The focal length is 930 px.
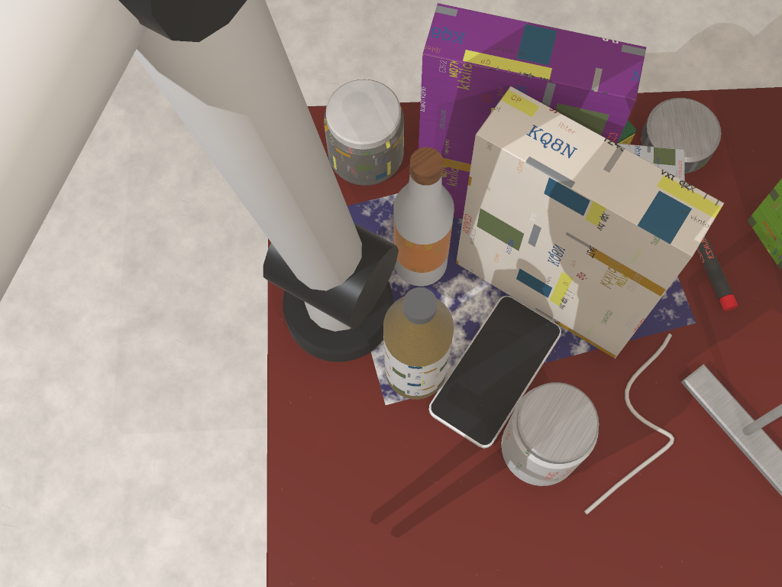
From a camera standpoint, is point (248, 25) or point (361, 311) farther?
point (361, 311)

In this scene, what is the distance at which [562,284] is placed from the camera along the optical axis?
93.1 centimetres

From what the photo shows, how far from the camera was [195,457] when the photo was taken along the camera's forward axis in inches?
68.04

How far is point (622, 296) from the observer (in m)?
0.87

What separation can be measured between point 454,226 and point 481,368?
0.17m

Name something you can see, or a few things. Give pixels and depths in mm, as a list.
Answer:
- bottle [423,221]: 897 mm

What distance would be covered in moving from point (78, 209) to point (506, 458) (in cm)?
127.0

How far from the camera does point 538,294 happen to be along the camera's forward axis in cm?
98.7

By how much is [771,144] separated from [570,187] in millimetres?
460

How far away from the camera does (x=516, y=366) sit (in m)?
1.00

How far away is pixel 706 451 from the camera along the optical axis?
973 millimetres

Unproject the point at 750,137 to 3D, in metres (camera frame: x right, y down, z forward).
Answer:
(0.426, -0.185, 1.105)

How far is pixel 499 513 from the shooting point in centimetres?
95.2

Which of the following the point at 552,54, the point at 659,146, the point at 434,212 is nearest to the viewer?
the point at 552,54

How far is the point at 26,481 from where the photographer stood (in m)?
1.71

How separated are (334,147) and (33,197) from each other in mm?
695

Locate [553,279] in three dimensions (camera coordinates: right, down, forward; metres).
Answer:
(0.162, -0.014, 0.933)

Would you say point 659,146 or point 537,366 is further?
point 659,146
